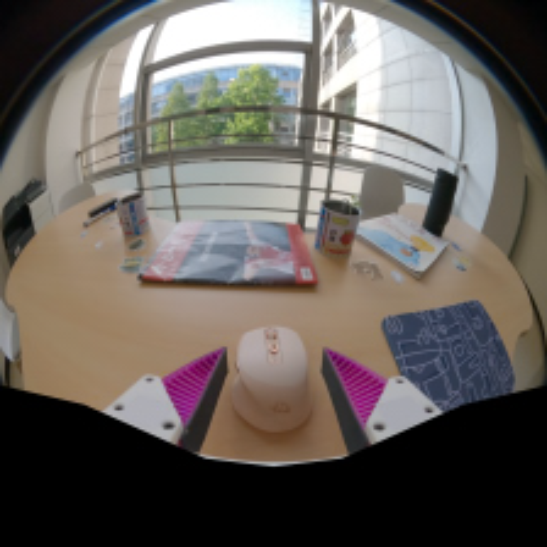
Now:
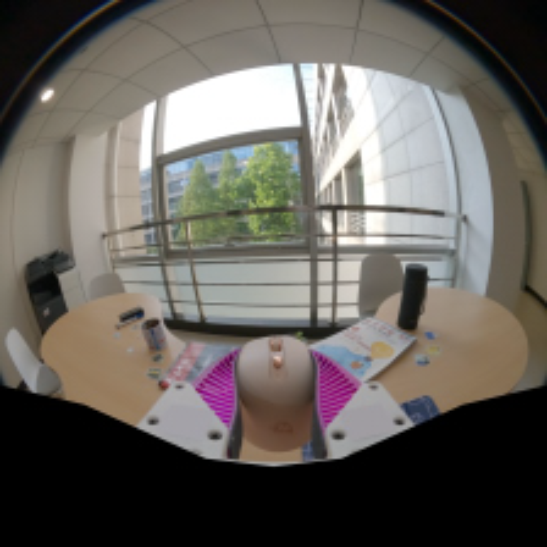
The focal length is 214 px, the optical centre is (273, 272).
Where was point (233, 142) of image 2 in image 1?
[231, 48]
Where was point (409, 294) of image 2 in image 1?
[438, 196]
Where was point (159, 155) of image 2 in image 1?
[148, 64]
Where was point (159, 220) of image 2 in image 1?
[139, 125]
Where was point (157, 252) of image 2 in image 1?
[133, 158]
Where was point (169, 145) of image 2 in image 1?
[160, 55]
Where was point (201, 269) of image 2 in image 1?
[181, 170]
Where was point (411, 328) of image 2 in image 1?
[438, 234]
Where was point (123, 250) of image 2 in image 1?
[96, 162]
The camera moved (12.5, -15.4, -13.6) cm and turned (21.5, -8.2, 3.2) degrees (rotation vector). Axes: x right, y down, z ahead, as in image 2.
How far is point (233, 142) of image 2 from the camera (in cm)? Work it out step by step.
Same point in image 1: (231, 48)
Lens distortion: too large to triangulate
Depth ≈ 165.2 cm
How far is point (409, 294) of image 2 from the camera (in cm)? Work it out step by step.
Same point in image 1: (438, 196)
Lens distortion: too large to triangulate
Depth ≈ 57.4 cm
